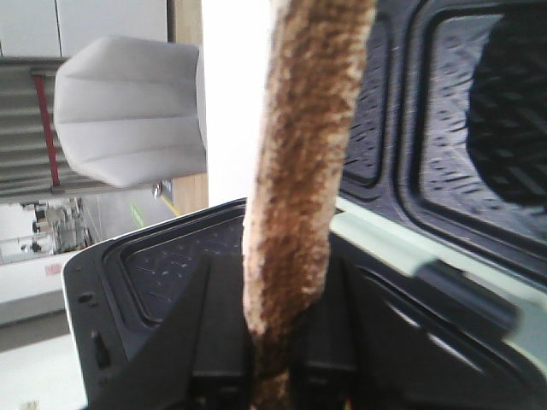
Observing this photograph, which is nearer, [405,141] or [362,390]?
[362,390]

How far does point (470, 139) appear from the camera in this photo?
8.41 inches

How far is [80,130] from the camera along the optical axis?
1.40 metres

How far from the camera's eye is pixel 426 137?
0.24 meters

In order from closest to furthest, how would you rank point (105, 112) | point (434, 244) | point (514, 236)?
point (514, 236), point (434, 244), point (105, 112)

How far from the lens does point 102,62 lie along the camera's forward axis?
1.32 meters

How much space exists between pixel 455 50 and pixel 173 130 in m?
1.35

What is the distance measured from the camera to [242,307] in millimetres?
89

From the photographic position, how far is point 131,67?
4.445 ft

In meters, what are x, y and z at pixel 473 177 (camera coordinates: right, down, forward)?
(0.102, -0.004, 0.215)

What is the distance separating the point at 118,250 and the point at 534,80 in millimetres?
263

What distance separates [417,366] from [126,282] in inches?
8.65

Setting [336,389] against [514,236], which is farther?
[514,236]

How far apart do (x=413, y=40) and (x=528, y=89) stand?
0.222 ft

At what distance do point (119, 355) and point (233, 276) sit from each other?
0.13 metres

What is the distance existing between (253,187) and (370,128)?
201mm

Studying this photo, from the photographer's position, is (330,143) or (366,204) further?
(366,204)

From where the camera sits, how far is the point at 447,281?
0.22 meters

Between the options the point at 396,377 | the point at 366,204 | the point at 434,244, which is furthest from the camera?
the point at 366,204

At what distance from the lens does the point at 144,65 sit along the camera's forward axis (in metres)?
1.37

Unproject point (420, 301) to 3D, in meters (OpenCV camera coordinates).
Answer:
(0.074, 0.059, 0.214)

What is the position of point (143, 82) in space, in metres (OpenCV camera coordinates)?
(-0.438, -0.347, 1.409)

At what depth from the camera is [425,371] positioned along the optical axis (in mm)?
70
